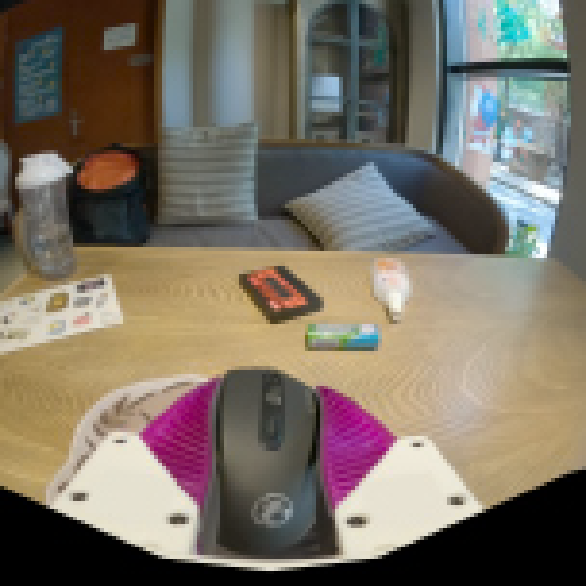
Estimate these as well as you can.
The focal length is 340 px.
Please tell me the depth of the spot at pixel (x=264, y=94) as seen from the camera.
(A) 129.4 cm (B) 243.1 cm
(B)
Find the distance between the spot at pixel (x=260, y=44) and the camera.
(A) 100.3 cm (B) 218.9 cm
(B)
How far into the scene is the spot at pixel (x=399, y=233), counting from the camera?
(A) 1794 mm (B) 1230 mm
(B)
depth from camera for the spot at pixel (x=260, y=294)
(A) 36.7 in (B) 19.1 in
(B)
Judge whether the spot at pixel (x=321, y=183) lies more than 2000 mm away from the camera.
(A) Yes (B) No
(B)
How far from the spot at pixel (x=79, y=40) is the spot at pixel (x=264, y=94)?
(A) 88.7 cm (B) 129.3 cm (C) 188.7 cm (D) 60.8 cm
(C)
